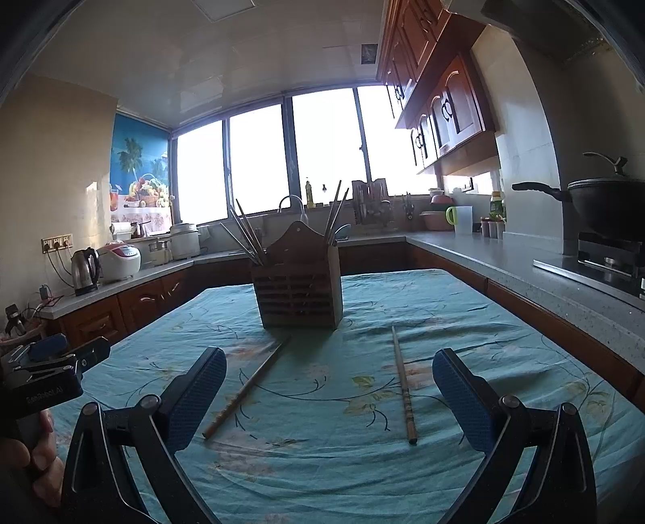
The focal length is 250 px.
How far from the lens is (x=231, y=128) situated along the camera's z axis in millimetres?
2058

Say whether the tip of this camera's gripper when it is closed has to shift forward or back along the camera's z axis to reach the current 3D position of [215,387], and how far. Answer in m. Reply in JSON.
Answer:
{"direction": "back", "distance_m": 0.040}

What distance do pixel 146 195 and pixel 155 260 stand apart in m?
0.724

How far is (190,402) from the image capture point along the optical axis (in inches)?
2.73

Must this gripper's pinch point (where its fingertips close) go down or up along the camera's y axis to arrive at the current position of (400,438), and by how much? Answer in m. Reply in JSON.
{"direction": "down", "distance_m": 0.097}

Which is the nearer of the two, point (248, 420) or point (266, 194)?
point (248, 420)

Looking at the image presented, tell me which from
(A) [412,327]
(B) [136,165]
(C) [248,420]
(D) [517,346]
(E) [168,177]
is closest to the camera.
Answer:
(C) [248,420]

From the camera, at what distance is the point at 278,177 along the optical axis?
2.119 metres

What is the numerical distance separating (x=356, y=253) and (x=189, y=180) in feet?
6.529

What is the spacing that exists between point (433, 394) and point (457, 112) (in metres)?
1.249

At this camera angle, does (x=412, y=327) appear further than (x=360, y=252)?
No

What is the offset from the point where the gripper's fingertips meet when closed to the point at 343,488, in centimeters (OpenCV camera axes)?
(1.0, 11.2, -0.3)

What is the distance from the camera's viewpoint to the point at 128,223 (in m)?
1.470

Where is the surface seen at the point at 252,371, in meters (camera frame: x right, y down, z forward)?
(-0.099, 0.124, 0.299)

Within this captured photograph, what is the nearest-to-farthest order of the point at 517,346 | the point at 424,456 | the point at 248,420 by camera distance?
the point at 424,456, the point at 248,420, the point at 517,346

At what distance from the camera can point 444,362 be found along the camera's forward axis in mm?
92

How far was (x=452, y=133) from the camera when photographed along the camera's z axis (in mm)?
979

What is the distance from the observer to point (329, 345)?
35.5 centimetres

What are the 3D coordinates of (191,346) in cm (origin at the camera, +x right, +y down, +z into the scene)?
(-23.8, 12.2, 37.6)

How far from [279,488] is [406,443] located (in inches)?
4.13

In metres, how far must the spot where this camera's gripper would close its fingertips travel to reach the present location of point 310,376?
0.173

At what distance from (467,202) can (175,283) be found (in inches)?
80.97

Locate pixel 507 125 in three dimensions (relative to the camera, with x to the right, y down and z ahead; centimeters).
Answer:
(66.4, -55.8, 61.0)

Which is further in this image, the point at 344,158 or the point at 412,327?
the point at 344,158

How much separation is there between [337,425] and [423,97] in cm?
167.8

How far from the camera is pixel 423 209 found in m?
1.746

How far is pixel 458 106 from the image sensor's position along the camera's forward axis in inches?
33.65
